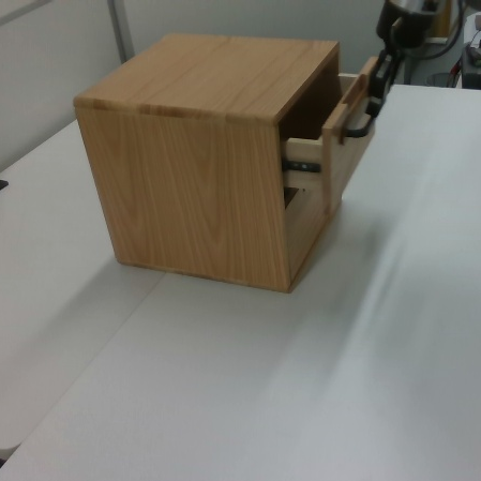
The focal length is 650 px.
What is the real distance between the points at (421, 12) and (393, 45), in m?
0.061
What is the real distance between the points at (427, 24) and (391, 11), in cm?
5.6
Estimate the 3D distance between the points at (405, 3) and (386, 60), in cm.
8.6
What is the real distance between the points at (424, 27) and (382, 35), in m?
0.059
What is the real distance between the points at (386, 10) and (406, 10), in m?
0.031
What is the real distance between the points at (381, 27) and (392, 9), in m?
0.029
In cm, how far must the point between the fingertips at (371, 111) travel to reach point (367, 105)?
2.1
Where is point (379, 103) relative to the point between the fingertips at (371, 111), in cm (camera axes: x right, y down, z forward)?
1.1, -0.9, -2.1
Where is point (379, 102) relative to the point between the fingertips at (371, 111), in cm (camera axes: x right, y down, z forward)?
1.1, -1.0, -2.2
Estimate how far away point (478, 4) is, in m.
0.800
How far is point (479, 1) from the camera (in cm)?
79.2
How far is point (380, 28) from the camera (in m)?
0.941
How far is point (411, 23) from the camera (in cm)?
91.3
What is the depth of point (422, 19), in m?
0.917
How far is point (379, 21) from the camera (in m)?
0.942
